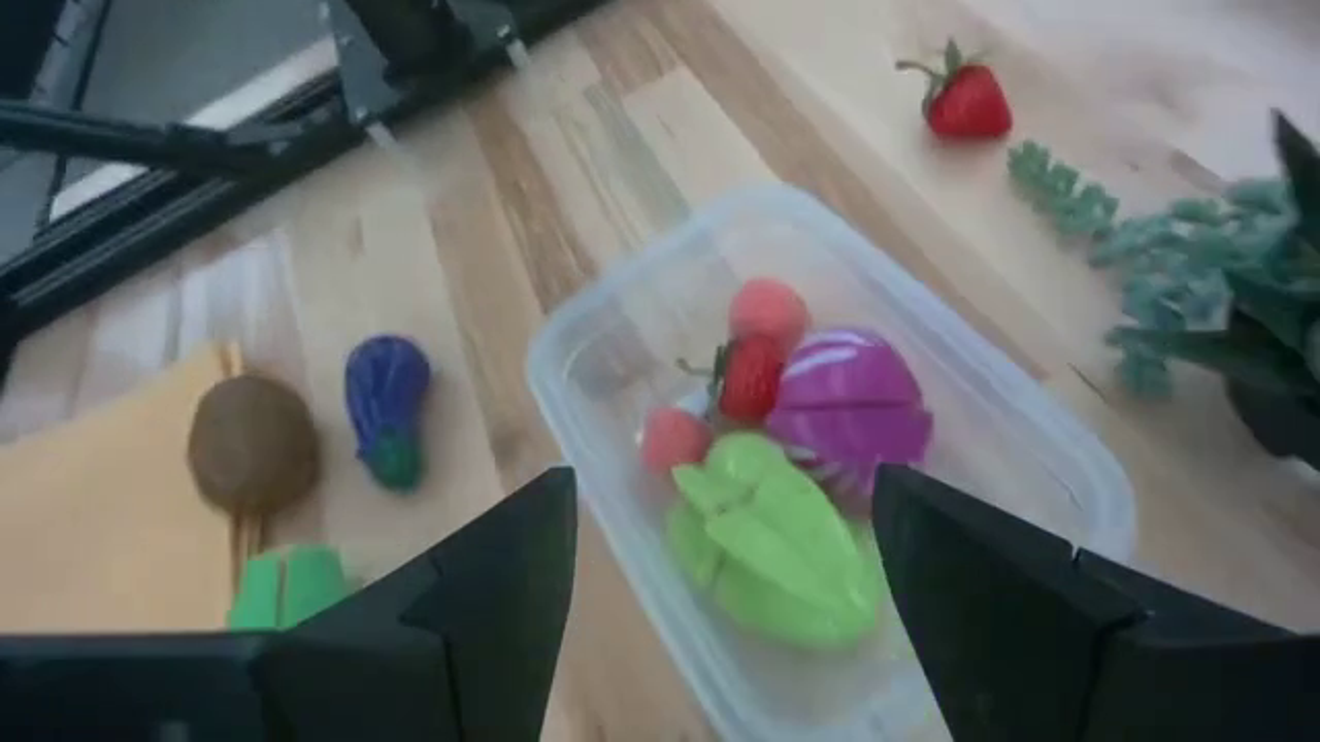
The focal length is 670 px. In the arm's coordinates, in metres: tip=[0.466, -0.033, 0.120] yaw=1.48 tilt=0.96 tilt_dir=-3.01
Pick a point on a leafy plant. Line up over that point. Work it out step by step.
Leafy plant: at (1207, 256)
Going straight down, the gripper lands at: (796, 607)
Error right in the picture ≈ 0.119 m
Error up in the picture ≈ 0.080 m
Picture right, in the arm's axes = (cos(yaw), sin(yaw)) = (cos(1.48), sin(1.48)) = (0.091, 0.996)
Picture up, in the arm's axes = (-sin(yaw), cos(yaw)) = (-0.996, 0.091)
Move = error right × picture right + error up × picture up = 0.119 × (0.091, 0.996) + 0.080 × (-0.996, 0.091) = (-0.069, 0.126) m
Goal = tip + move = (0.466, -0.033) + (-0.069, 0.126) = (0.397, 0.093) m
Distance to move = √((-0.069)² + 0.126²) = 0.144 m
Lined up to begin with (within 0.02 m)? 0.144 ≥ 0.02, so no
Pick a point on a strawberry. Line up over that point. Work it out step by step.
Strawberry: at (964, 106)
Going straight down, the gripper lands at: (796, 607)
Error right in the picture ≈ 0.088 m
Error up in the picture ≈ 0.204 m
Picture right, in the arm's axes = (cos(yaw), sin(yaw)) = (cos(1.48), sin(1.48)) = (0.091, 0.996)
Picture up, in the arm's axes = (-sin(yaw), cos(yaw)) = (-0.996, 0.091)
Move = error right × picture right + error up × picture up = 0.088 × (0.091, 0.996) + 0.204 × (-0.996, 0.091) = (-0.195, 0.106) m
Goal = tip + move = (0.466, -0.033) + (-0.195, 0.106) = (0.271, 0.073) m
Distance to move = √((-0.195)² + 0.106²) = 0.222 m
Lined up to begin with (within 0.02 m)? 0.222 ≥ 0.02, so no
